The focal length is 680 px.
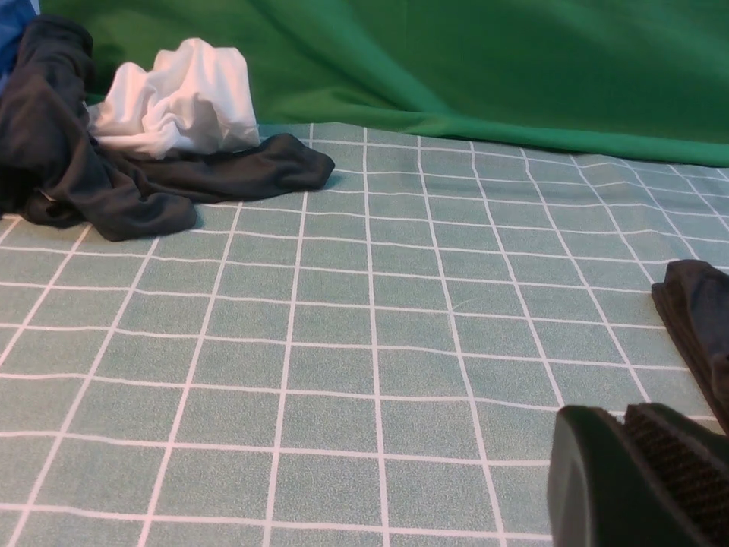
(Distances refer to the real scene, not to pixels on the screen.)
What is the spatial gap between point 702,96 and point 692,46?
0.157 ft

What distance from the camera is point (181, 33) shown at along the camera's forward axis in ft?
2.00

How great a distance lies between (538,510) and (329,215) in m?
0.28

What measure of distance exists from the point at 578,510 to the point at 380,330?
306 mm

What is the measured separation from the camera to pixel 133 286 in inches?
16.20

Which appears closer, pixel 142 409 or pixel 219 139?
pixel 142 409

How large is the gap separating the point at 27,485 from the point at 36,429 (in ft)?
0.11

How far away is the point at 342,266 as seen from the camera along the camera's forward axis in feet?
1.50

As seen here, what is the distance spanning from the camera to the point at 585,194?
1.925ft

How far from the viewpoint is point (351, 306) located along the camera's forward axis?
0.42 m

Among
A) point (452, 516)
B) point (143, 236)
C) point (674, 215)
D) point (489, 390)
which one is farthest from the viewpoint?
point (674, 215)

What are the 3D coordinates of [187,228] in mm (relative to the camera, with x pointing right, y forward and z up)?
(-123, 475, 31)

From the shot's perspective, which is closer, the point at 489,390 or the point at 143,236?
the point at 489,390

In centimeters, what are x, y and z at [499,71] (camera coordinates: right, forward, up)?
(12.1, 62.5, 18.2)

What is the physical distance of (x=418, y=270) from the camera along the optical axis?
18.36 inches

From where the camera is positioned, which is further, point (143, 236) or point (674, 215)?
point (674, 215)

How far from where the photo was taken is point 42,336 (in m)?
0.36

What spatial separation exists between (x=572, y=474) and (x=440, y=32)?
560mm

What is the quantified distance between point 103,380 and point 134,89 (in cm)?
26.7

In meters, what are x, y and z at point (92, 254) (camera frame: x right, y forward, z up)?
(-0.173, 0.435, 0.012)

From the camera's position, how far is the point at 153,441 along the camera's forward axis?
0.31 meters

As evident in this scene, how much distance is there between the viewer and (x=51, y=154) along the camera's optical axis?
17.93 inches

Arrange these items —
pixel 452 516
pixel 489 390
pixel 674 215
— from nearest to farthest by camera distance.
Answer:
pixel 452 516, pixel 489 390, pixel 674 215
